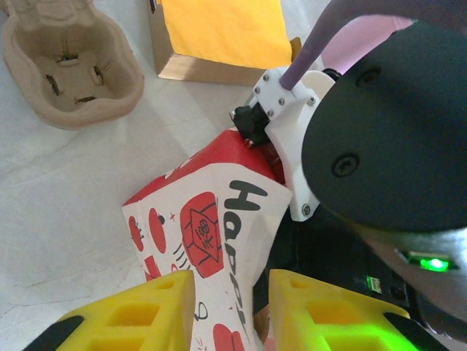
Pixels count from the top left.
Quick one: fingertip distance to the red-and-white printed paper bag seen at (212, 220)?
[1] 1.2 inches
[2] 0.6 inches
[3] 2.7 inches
3
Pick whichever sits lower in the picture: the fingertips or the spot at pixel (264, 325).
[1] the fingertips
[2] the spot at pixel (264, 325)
2
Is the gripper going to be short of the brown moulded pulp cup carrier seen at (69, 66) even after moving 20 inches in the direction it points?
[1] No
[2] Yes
1
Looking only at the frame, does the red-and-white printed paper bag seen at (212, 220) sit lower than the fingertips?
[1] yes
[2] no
2
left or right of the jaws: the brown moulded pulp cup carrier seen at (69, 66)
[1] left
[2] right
1
